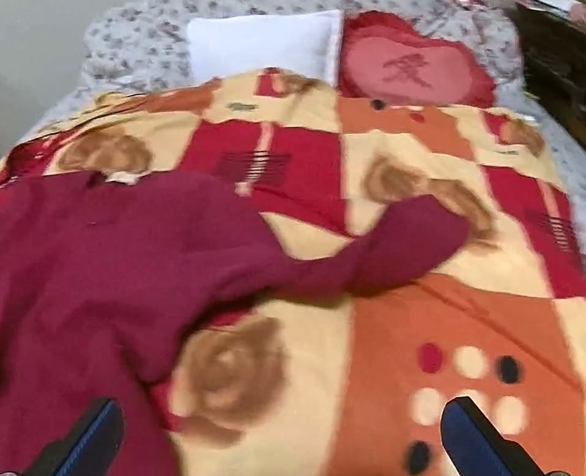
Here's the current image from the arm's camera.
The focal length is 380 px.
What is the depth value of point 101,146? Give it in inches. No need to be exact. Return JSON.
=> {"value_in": 23}
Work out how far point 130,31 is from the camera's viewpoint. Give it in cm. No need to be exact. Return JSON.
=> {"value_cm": 95}
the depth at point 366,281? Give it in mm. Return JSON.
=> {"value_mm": 373}
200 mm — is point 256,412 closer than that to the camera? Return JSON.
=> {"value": false}
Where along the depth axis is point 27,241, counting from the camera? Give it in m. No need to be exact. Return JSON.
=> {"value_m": 0.43}
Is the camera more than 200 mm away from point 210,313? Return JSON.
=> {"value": true}
